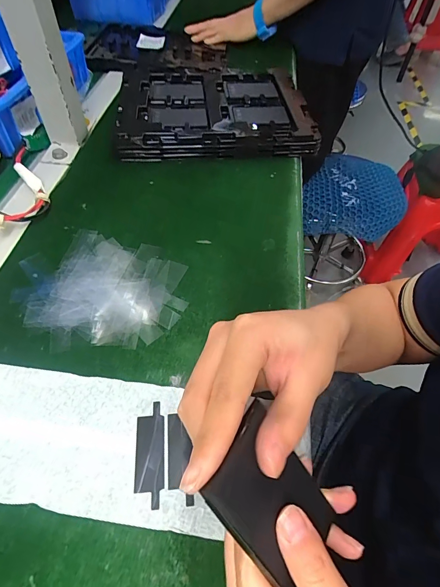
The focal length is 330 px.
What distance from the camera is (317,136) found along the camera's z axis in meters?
0.434

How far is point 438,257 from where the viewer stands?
132.6 cm

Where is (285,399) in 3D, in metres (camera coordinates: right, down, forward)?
(0.032, 0.051, 0.161)

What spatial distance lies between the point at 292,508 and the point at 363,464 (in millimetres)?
255

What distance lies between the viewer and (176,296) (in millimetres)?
316

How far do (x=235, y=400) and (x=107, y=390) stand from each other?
0.152 meters

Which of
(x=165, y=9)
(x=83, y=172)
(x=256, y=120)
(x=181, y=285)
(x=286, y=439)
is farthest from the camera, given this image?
(x=165, y=9)

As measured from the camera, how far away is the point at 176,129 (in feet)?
1.451

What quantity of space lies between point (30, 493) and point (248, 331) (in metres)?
0.186

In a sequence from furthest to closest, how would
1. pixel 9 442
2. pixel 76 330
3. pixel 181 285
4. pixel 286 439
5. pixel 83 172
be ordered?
pixel 83 172 → pixel 181 285 → pixel 76 330 → pixel 9 442 → pixel 286 439

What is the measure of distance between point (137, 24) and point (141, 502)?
0.888 meters

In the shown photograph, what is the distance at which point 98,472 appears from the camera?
0.229 meters

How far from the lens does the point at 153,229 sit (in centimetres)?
36.1

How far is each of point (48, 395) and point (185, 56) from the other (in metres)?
0.675

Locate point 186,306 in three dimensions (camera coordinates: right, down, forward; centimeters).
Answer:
(-3.1, 1.2, 31.1)

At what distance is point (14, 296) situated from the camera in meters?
0.310

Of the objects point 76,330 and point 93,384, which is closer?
point 93,384

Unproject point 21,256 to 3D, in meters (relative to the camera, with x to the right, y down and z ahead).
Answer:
(-0.201, -0.037, 0.336)

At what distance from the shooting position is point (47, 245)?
34.9 centimetres

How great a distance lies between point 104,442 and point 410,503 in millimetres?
246

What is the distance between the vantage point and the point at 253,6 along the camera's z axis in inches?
24.09

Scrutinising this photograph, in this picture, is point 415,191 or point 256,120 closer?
point 256,120

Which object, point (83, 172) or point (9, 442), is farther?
point (83, 172)
